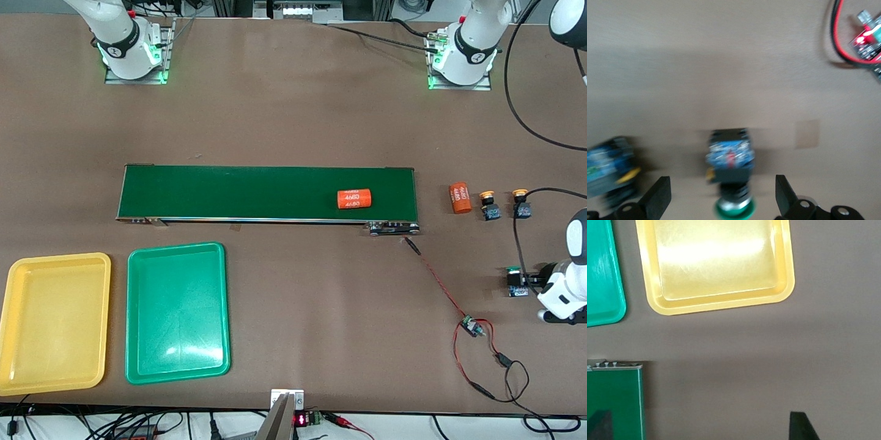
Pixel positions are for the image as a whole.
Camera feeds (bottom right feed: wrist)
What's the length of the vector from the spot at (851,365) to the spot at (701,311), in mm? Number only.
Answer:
303
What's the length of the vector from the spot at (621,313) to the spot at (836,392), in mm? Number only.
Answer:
433
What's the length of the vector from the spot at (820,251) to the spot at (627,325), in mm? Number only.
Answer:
384
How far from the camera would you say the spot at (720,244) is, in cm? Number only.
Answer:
54.3
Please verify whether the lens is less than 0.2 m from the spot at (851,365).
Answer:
No.
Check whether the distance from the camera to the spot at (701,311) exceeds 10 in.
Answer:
Yes.
